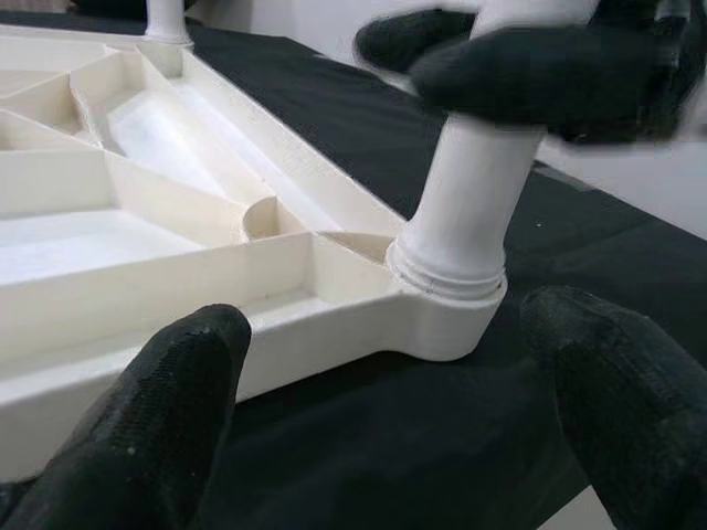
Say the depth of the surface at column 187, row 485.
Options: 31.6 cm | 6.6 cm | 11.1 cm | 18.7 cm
6.6 cm
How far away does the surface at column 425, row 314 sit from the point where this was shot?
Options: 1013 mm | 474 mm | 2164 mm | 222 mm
222 mm
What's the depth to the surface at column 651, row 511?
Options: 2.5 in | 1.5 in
2.5 in
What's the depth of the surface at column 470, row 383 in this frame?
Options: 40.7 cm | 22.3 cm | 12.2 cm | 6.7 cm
22.3 cm
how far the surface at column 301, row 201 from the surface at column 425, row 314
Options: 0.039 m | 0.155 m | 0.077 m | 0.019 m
0.155 m
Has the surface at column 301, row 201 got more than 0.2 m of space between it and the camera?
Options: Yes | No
Yes
